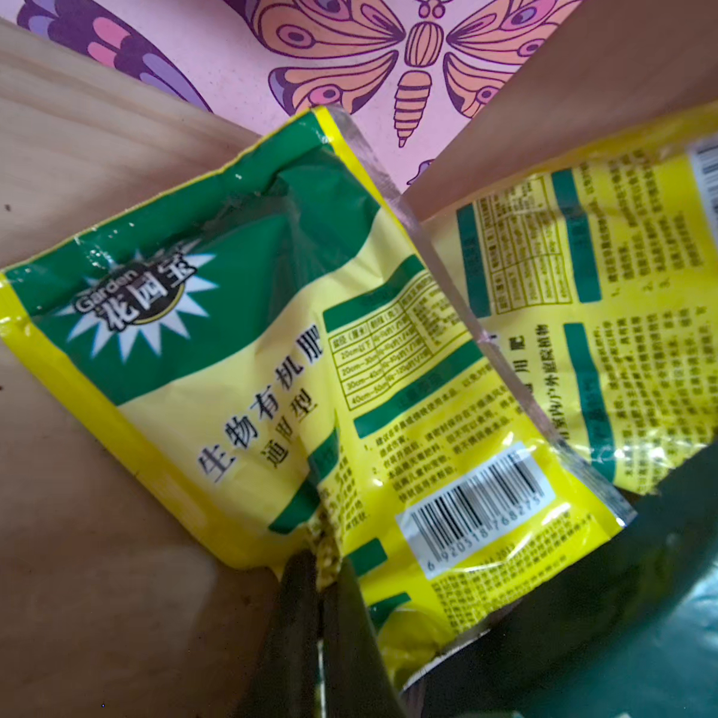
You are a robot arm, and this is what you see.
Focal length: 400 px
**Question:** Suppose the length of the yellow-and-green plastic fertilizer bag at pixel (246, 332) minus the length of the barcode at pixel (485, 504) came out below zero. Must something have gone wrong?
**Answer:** yes

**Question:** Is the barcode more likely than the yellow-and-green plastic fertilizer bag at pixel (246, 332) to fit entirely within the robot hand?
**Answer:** yes

